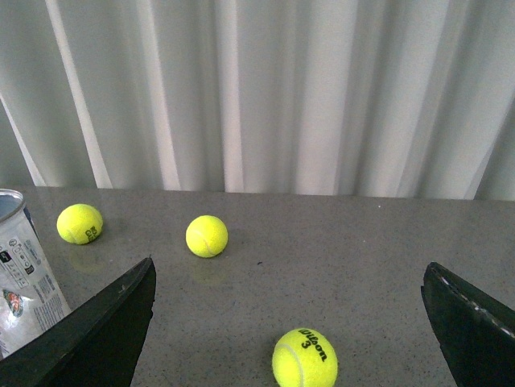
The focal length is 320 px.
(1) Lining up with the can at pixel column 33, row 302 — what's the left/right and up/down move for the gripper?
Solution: left by 20.9 centimetres, down by 15.4 centimetres
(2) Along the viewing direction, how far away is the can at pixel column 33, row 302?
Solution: about 28.4 centimetres
